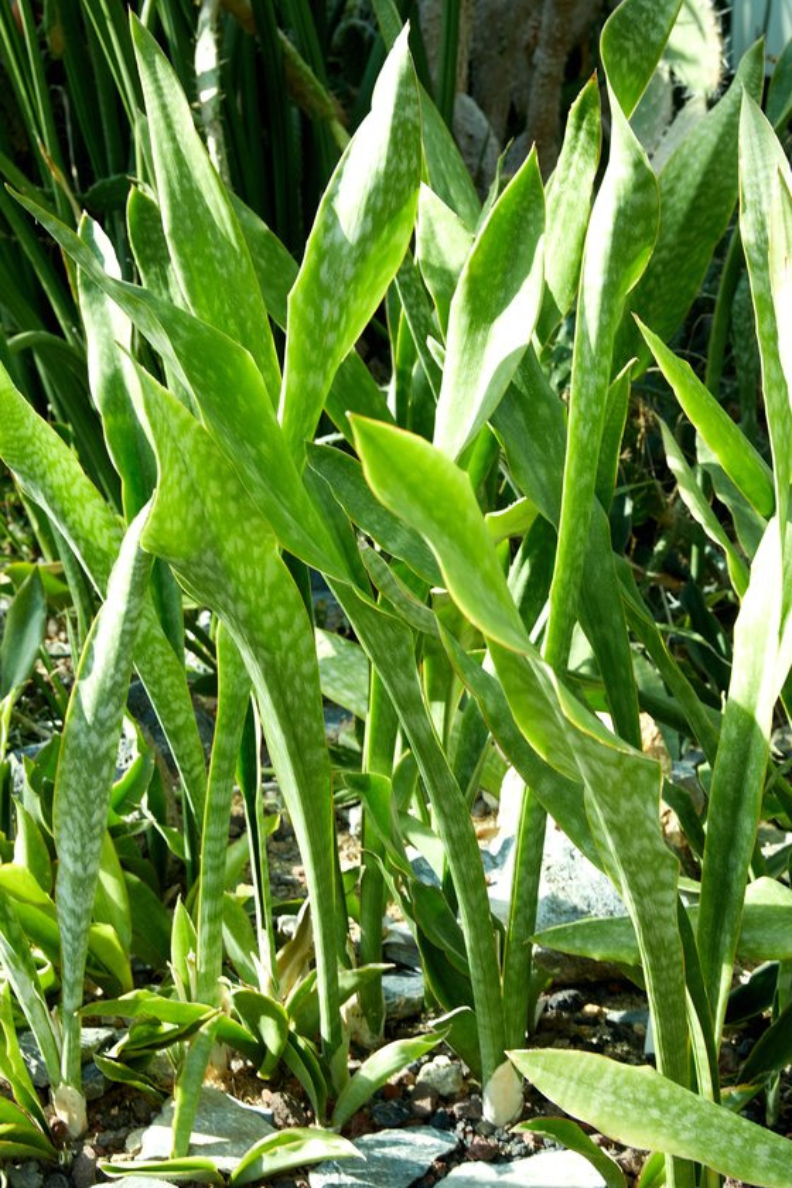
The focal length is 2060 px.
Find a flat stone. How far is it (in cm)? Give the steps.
Location: (210, 1129)
Opposite edges: (142, 1139), (270, 1122)
Apparent size = √((270 - 142)² + (1139 - 1122)²) = 129 px
True size ≈ 11.6 cm
Distance = focal length · true size / apparent size = 2060 · 11.6 / 129 = 185.2 cm
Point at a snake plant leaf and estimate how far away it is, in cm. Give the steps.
Location: (258, 638)
Opposite edges: (150, 378), (337, 1045)
Apparent size = √((337 - 150)² + (1045 - 378)²) = 693 px
True size ≈ 52.4 cm
Distance = focal length · true size / apparent size = 2060 · 52.4 / 693 = 155.8 cm
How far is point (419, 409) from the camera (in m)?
2.07
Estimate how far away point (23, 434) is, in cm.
174.8
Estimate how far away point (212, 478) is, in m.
1.51
